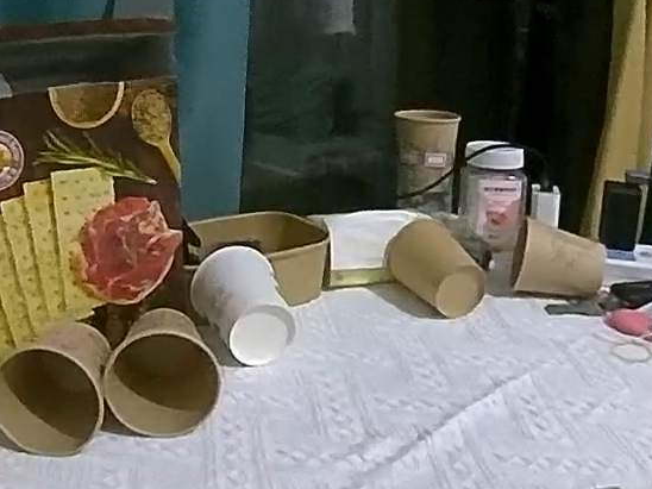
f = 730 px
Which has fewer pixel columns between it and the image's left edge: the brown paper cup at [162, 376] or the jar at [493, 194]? The brown paper cup.
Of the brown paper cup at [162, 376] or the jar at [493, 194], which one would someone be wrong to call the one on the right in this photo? The brown paper cup.
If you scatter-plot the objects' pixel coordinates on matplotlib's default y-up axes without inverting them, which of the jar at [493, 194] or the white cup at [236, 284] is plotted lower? The jar.
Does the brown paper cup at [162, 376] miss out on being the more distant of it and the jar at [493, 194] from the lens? Yes.
